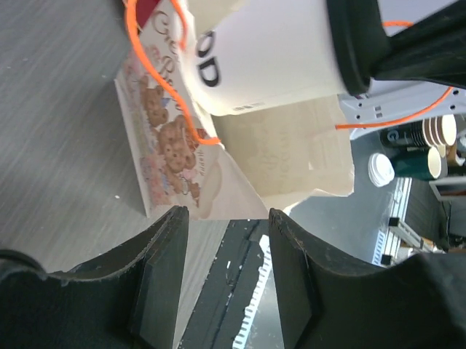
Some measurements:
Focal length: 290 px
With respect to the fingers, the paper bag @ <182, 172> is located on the left.
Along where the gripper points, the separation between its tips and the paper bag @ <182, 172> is 12 centimetres.
